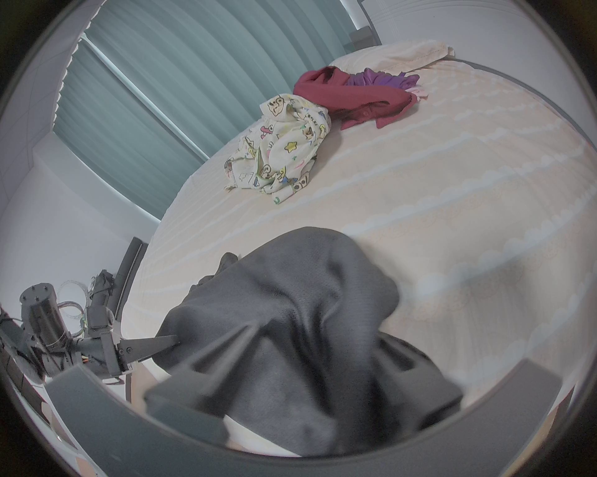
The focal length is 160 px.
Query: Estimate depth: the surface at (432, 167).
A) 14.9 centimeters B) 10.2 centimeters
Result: A)
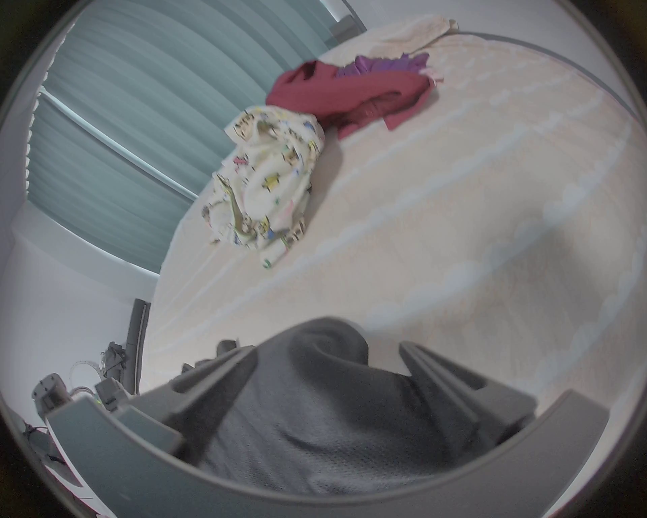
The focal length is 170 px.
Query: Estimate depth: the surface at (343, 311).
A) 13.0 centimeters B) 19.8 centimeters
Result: A)
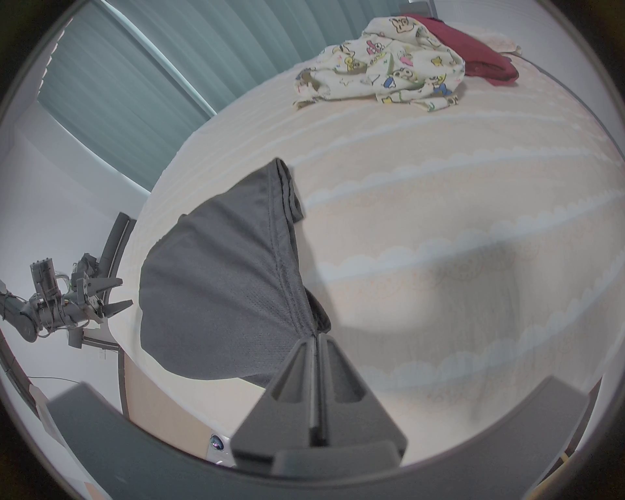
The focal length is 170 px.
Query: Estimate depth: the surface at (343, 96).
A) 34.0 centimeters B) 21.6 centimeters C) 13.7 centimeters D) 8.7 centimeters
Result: B)
